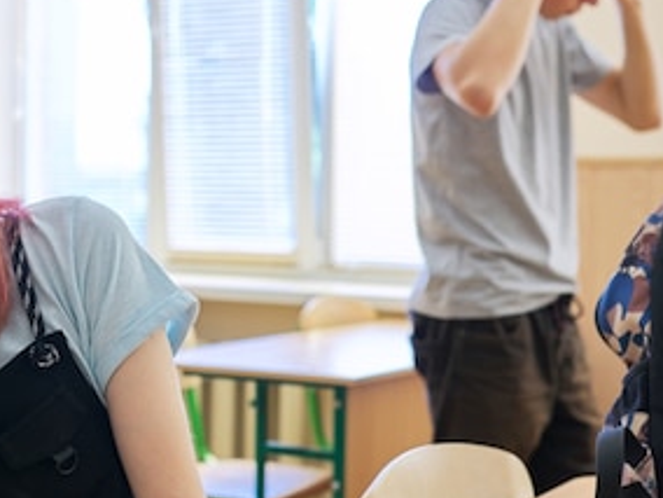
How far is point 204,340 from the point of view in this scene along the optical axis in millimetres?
4971

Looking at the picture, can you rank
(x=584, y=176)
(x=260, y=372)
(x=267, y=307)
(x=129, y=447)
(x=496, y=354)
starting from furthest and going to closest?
(x=267, y=307) → (x=584, y=176) → (x=260, y=372) → (x=496, y=354) → (x=129, y=447)

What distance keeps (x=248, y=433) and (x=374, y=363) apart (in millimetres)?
1389

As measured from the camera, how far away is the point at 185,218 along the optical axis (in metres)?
5.15

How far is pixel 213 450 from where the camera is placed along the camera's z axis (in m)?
4.76

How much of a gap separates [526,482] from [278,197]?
3109mm

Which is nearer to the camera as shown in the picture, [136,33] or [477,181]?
[477,181]

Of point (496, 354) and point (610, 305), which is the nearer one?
point (610, 305)

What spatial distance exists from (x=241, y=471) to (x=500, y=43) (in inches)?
65.3

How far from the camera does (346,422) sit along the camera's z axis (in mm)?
3248

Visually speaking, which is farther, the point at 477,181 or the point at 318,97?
the point at 318,97

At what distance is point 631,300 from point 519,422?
81cm

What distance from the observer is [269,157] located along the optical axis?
16.2 ft

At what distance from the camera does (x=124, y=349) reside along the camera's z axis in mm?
1360

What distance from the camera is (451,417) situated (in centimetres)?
239

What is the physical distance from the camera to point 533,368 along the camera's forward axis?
2.38m

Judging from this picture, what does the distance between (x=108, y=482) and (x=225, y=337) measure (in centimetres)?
353

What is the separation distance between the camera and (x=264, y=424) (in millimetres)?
3287

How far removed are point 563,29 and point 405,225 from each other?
2.11m

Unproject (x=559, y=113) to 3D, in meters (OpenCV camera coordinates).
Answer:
(0.40, -0.24, 2.57)

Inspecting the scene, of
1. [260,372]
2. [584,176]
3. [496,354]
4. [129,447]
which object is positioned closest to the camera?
[129,447]

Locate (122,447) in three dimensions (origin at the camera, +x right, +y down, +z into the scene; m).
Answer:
(-0.20, 0.19, 1.37)

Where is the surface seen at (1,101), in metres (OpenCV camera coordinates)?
(-1.26, -0.56, 5.43)
